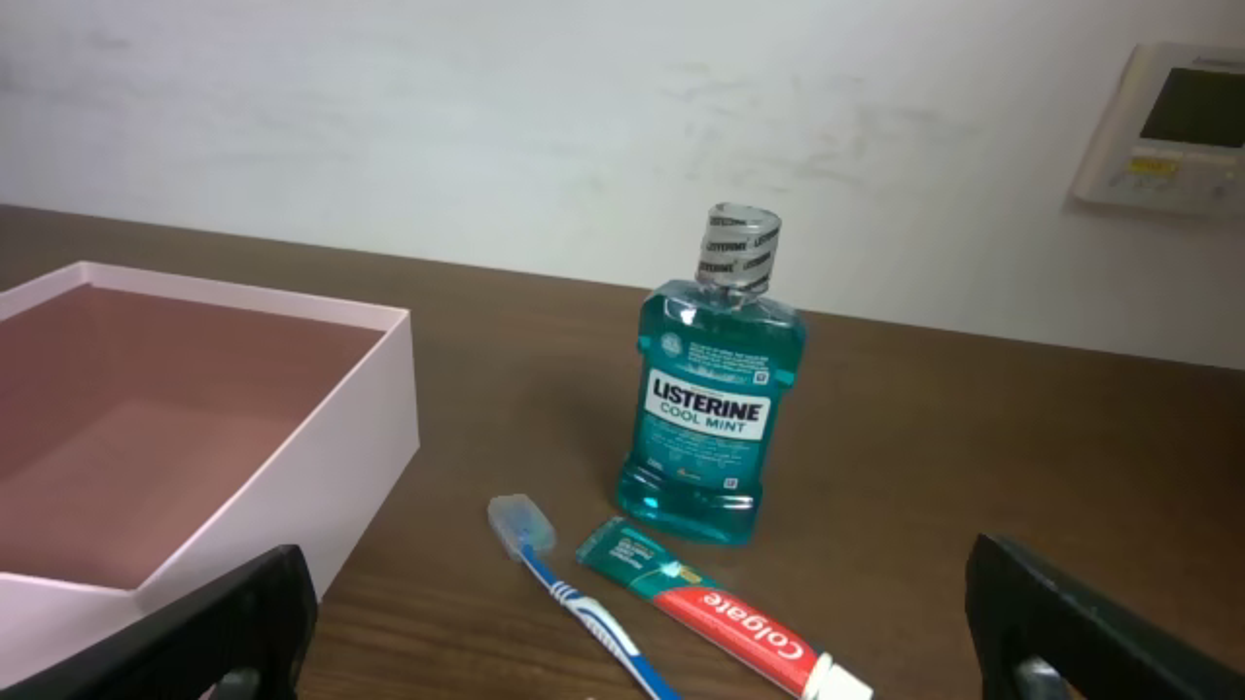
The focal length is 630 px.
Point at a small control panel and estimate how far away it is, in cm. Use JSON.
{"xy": [1168, 125], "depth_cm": 51.4}
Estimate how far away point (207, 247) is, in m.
0.62
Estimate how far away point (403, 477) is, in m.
0.36
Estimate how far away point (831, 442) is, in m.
0.43
